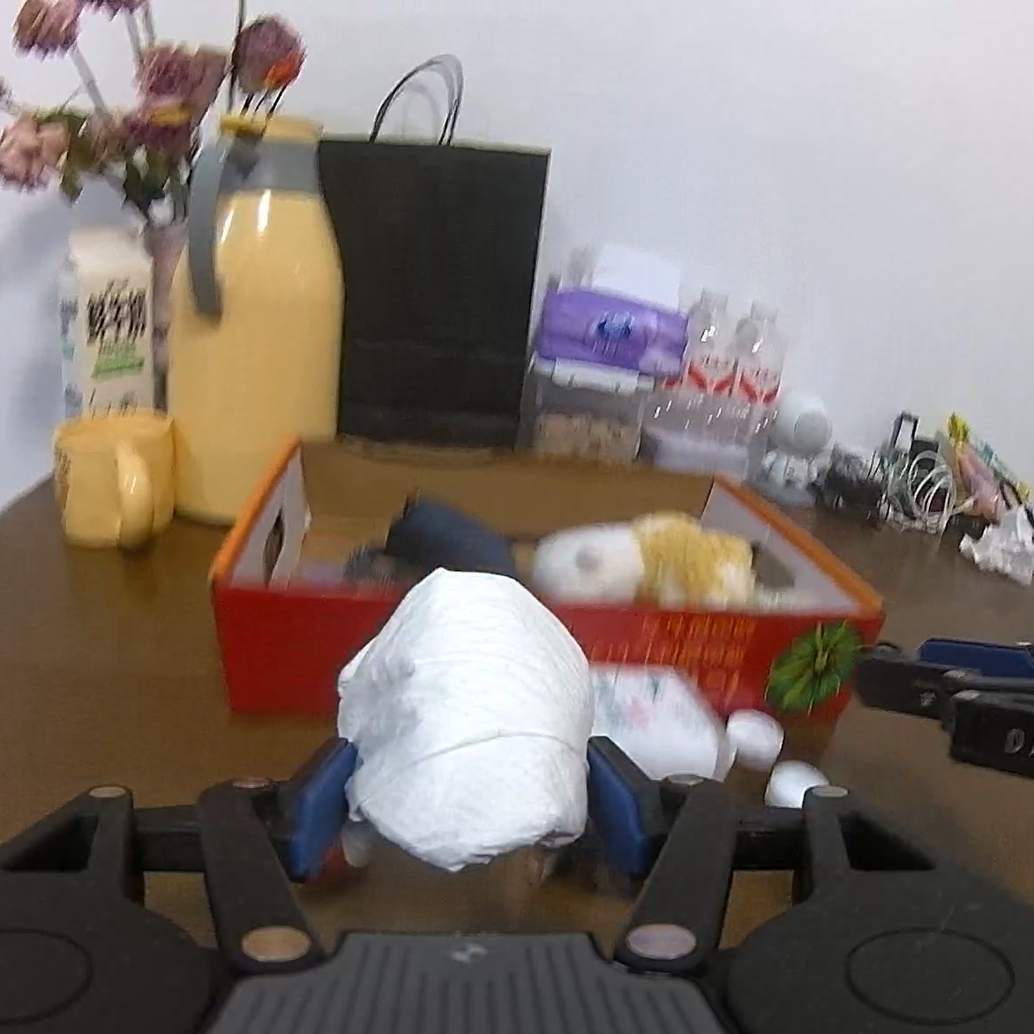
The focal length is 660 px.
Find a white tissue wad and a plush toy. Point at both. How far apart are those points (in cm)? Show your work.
White tissue wad: pixel (468, 707), depth: about 12.8 cm
Plush toy: pixel (674, 563), depth: about 37.5 cm
Difference across the image: about 12.6 cm
Depth difference = 37.5 - 12.8 = 24.7 cm
Total distance = sqrt(difference across the image^2 + depth difference^2) = sqrt(12.6^2 + 24.7^2) = 27.7 cm
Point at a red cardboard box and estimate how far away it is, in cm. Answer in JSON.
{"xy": [291, 623], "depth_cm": 26.1}
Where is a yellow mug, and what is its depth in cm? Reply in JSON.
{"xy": [115, 463], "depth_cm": 40.0}
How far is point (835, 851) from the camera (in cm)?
7.5
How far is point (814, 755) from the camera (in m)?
0.301
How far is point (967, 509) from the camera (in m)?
0.708
